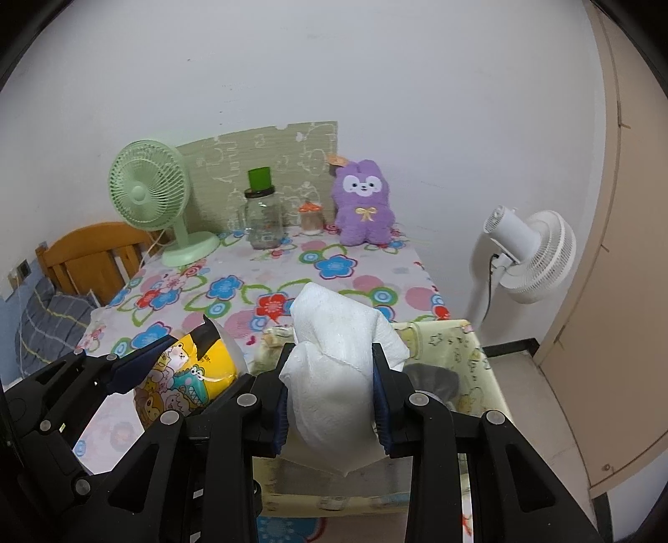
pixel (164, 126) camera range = 50.6 cm
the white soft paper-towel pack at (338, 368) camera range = 8.9 cm
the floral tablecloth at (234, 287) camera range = 46.3 cm
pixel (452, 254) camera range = 76.4 cm
